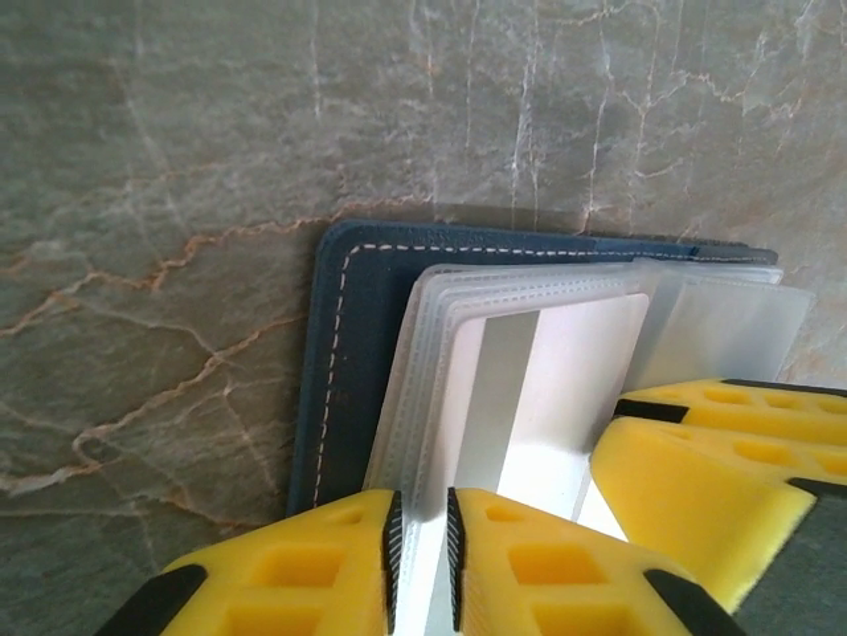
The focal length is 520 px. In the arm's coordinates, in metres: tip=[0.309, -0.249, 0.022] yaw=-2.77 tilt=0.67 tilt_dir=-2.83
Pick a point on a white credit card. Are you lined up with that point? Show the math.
White credit card: pixel (556, 383)
Spot straight below the gripper: (420, 508)
Gap right in the image ≈ 0.034 m
Gap up in the image ≈ 0.013 m
Image right, in the arm's axes = (cos(yaw), sin(yaw)) = (cos(-2.77), sin(-2.77)) = (-0.932, -0.363)
Image up, in the arm's axes = (-sin(yaw), cos(yaw)) = (0.363, -0.932)
Move = gap right · image right + gap up · image up = 0.034 · (-0.932, -0.363) + 0.013 · (0.363, -0.932) = (-0.027, -0.024) m
New position = tip + move = (0.309, -0.249) + (-0.027, -0.024) = (0.282, -0.273) m
Distance to move = √((-0.027)² + (-0.024)²) = 0.036 m
Lined up (within 0.02 m)? 0.036 ≥ 0.02, so no
